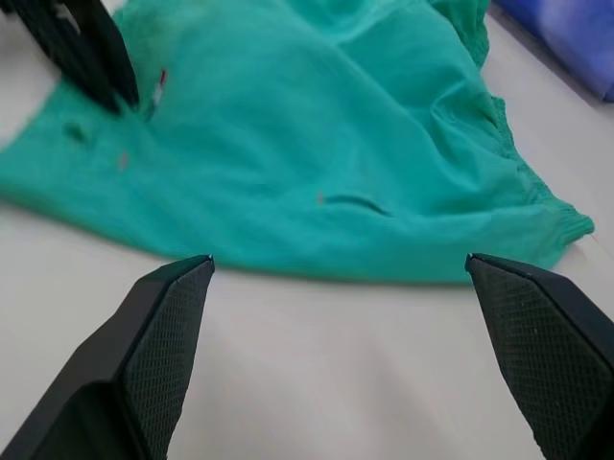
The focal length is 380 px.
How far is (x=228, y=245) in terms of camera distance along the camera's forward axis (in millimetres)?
174

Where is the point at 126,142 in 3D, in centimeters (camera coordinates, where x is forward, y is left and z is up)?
(19.1, 9.0, 4.5)

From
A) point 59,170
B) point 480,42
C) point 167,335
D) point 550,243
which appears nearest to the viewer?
point 167,335

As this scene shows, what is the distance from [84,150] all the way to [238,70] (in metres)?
0.089

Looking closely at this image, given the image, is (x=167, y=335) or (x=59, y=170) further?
(x=59, y=170)

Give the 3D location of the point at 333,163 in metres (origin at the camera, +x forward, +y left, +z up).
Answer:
(0.216, -0.017, 0.038)

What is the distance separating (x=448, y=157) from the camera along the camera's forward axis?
25.8 centimetres

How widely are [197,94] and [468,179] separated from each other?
17.5 cm

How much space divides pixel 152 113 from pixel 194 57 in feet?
0.131

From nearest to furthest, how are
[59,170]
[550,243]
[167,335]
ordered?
[167,335], [59,170], [550,243]

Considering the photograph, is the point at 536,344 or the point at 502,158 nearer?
the point at 536,344

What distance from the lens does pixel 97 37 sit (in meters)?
0.195

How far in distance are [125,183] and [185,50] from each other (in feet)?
0.285

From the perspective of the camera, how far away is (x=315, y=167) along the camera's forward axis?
21.0cm

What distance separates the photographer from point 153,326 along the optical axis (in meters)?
0.065

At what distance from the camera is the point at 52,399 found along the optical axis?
5.5cm

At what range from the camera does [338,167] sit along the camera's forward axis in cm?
21.5

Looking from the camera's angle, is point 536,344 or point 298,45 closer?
point 536,344

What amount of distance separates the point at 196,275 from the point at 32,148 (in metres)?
0.135

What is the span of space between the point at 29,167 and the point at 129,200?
0.043 meters

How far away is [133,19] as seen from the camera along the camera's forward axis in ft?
0.708

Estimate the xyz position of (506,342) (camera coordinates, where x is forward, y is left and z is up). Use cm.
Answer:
(8.3, -4.5, -2.5)

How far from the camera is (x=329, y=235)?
189 mm
